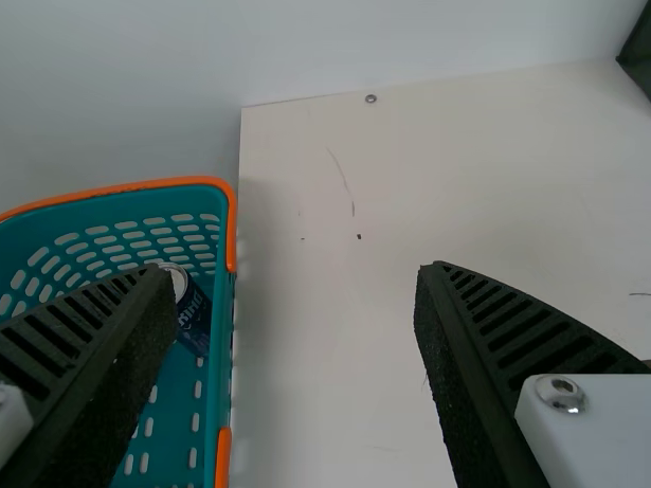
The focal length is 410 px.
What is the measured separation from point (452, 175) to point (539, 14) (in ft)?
0.712

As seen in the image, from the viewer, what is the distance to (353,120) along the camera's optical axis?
50.9cm

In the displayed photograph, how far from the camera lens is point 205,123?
1.831 feet

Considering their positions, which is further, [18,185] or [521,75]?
[18,185]

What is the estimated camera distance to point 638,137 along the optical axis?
0.450 m

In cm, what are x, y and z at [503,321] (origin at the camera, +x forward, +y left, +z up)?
(9.2, -3.9, -1.7)

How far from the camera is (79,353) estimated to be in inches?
3.21

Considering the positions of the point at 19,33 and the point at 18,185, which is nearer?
the point at 19,33

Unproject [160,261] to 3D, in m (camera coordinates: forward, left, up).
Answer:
(0.529, 0.213, -0.023)

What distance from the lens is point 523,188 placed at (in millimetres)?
432

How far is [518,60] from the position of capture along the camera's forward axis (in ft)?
1.692

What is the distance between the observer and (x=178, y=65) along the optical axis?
483mm

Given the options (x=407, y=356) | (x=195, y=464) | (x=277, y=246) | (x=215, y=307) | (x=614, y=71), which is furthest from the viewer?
(x=614, y=71)

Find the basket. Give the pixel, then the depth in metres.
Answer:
(223, 338), 0.332 metres

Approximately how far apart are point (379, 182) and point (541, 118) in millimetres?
211

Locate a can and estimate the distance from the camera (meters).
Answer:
(194, 318), 0.418 meters

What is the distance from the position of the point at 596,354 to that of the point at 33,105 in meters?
0.633

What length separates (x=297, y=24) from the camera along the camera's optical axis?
0.455 metres

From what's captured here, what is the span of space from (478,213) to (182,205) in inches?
12.39
